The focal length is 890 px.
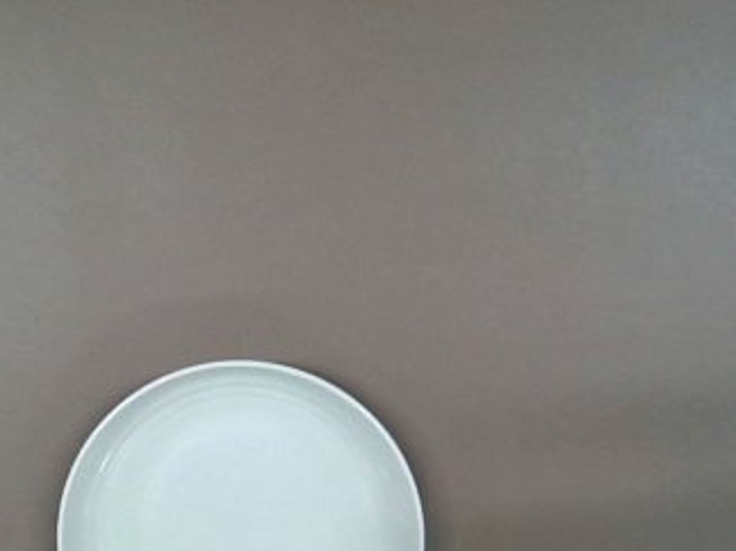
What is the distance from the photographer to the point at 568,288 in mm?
500

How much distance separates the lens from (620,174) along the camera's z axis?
50.3 centimetres

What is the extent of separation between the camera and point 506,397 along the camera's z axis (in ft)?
1.628

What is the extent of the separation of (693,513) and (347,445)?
0.663 feet

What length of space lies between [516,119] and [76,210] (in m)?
0.245

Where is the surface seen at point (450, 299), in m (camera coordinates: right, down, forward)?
(0.044, 0.014, 0.494)

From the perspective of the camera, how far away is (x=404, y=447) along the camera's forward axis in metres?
0.491

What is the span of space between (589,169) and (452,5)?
0.116 meters

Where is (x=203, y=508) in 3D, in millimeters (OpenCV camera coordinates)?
(-92, 131, 478)

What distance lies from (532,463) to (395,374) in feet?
0.303

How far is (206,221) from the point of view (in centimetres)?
48.3

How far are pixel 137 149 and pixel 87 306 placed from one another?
0.090 m

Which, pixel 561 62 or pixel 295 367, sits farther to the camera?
pixel 561 62

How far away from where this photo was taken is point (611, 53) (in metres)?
0.504

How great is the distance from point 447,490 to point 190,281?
18.6 cm

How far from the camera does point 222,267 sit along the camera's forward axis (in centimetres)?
48.4

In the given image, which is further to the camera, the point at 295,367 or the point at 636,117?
the point at 636,117

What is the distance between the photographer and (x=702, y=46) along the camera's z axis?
0.508 meters

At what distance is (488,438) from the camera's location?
0.495 metres

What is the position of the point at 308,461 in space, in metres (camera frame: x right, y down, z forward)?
(-0.033, 0.104, 0.482)
